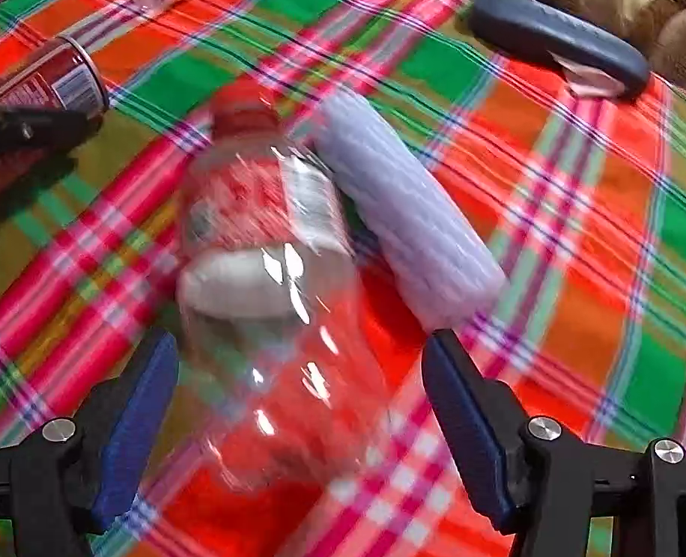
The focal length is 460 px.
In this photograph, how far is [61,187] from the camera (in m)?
0.187

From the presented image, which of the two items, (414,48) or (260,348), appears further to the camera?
(414,48)

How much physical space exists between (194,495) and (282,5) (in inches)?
11.11

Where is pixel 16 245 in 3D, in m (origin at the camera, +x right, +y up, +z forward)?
(-0.148, 0.011, 0.171)

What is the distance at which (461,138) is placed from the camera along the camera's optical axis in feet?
0.754

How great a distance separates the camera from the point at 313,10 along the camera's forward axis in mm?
263

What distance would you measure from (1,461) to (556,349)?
20.0 cm

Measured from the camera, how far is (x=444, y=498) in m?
0.158

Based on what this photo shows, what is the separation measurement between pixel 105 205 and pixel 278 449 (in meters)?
0.137

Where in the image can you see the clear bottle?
[275, 295]

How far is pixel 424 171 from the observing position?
186 mm

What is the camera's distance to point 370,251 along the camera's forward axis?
19.5 centimetres

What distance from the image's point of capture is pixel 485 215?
21.1cm

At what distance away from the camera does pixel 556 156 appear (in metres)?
0.236

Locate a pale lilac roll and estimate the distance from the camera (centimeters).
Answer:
(411, 214), 17.9 centimeters

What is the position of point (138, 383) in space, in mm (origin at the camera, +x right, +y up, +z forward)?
(-41, -23, 87)

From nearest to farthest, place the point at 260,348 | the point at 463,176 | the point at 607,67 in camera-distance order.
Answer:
the point at 260,348 < the point at 463,176 < the point at 607,67

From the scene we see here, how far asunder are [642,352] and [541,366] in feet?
0.210

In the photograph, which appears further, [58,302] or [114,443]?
[58,302]
